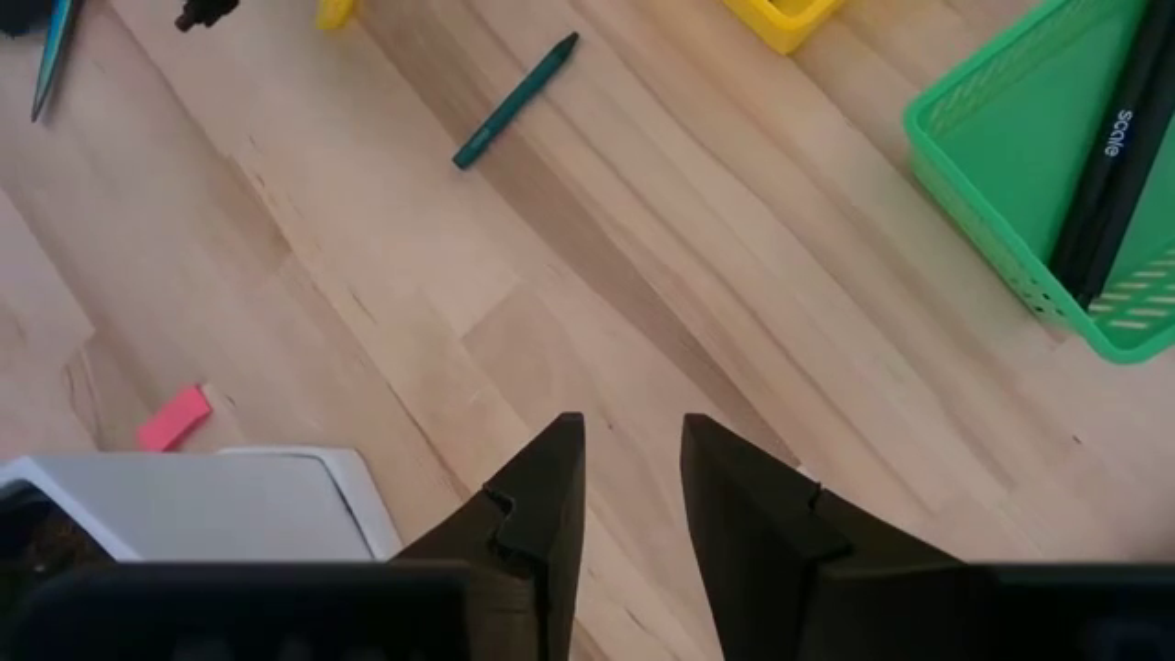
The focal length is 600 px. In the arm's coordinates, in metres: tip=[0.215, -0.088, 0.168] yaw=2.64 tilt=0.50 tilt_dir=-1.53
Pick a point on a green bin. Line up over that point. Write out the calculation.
Green bin: pixel (1001, 125)
Where the gripper would land: (705, 395)
Offset right in the image ≈ 0.124 m
Offset up in the image ≈ 0.116 m
Image right, in the arm's axes = (cos(yaw), sin(yaw)) = (cos(2.64), sin(2.64)) = (-0.877, 0.481)
Image up, in the arm's axes = (-sin(yaw), cos(yaw)) = (-0.481, -0.877)
Move = offset right × image right + offset up × image up = 0.124 × (-0.877, 0.481) + 0.116 × (-0.481, -0.877) = (-0.165, -0.042) m
Target = tip + move = (0.215, -0.088) + (-0.165, -0.042) = (0.050, -0.130) m
Distance to move = √((-0.165)² + (-0.042)²) = 0.170 m
Already lined up (within 0.02 m)? 0.170 ≥ 0.02, so no
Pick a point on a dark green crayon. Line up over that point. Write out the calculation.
Dark green crayon: pixel (553, 63)
Where the gripper would land: (705, 395)
Offset right in the image ≈ -0.072 m
Offset up in the image ≈ 0.163 m
Image right, in the arm's axes = (cos(yaw), sin(yaw)) = (cos(2.64), sin(2.64)) = (-0.877, 0.481)
Image up, in the arm's axes = (-sin(yaw), cos(yaw)) = (-0.481, -0.877)
Move = offset right × image right + offset up × image up = -0.072 × (-0.877, 0.481) + 0.163 × (-0.481, -0.877) = (-0.015, -0.178) m
Target = tip + move = (0.215, -0.088) + (-0.015, -0.178) = (0.200, -0.266) m
Distance to move = √((-0.015)² + (-0.178)²) = 0.179 m
Already lined up (within 0.02 m)? 0.179 ≥ 0.02, so no
